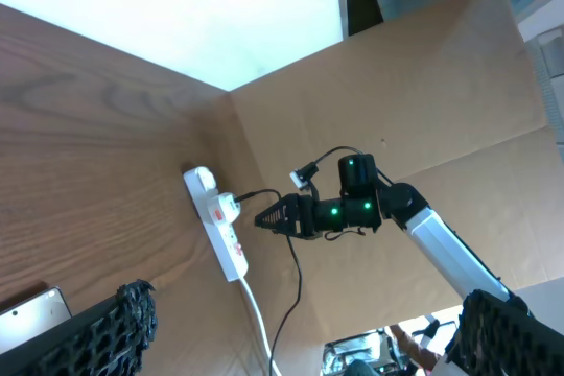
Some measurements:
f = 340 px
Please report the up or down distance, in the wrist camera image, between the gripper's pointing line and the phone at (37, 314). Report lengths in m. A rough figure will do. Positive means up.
-0.13
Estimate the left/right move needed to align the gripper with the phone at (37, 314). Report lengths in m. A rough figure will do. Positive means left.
0.21
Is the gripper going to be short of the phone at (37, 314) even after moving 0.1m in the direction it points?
yes
